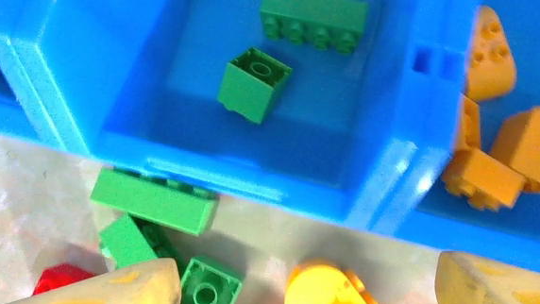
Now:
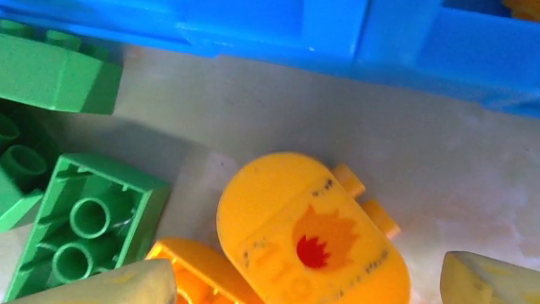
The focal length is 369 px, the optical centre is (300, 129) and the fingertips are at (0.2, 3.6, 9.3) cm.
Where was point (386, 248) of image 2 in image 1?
out of view
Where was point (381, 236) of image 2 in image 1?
out of view
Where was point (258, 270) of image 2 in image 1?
out of view
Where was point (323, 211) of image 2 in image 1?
[343, 300]
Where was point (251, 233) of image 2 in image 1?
out of view
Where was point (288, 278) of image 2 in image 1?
out of view
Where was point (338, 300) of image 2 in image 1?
out of view
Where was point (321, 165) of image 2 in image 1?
[343, 275]
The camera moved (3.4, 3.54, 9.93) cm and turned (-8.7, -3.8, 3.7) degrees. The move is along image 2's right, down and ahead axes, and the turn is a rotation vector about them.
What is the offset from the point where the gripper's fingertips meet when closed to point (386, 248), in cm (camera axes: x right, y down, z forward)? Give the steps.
Same point in image 1: out of view, so can't triangulate
Estimated depth ≈ 10.3 cm
Right of the camera = (x - centre x) · depth / focal length = (386 - 300) · 10.3 / 369 = 2.4 cm
Down from the camera = (y - centre y) · depth / focal length = (248 - 129) · 10.3 / 369 = 3.3 cm
From the fingertips = (right, down, depth) - fingertips = (2.4, 3.3, 10.3) - (0.2, 3.6, 9.3) = (2.2, -0.3, 1.0) cm
Between the fingers? maybe
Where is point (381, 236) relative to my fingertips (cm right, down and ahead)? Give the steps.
Same point in image 1: out of view, so can't triangulate
Estimated depth ≈ 10.3 cm
Right of the camera = (x - centre x) · depth / focal length = (381 - 300) · 10.3 / 369 = 2.3 cm
Down from the camera = (y - centre y) · depth / focal length = (236 - 129) · 10.3 / 369 = 3.0 cm
From the fingertips = (right, down, depth) - fingertips = (2.3, 3.0, 10.3) - (0.2, 3.6, 9.3) = (2.1, -0.6, 1.0) cm
Between the fingers? maybe
